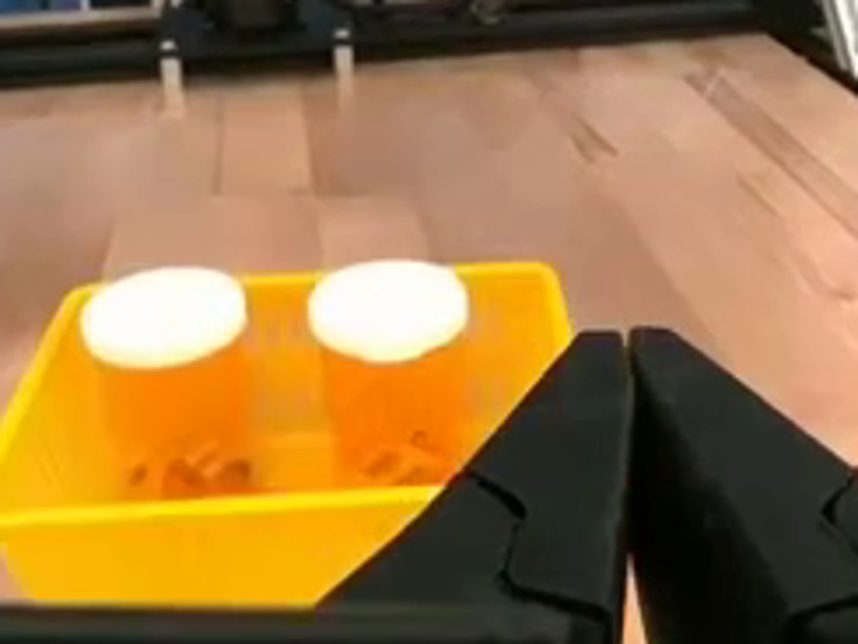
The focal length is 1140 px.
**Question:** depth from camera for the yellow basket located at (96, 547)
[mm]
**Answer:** The camera is 259 mm from the yellow basket located at (96, 547).

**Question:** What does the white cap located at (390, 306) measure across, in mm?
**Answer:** 45 mm wide.

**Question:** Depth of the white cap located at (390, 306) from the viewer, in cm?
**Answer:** It's about 31.7 cm away.

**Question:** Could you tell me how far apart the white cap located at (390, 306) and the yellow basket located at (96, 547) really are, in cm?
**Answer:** Straight line: 9.8 cm.

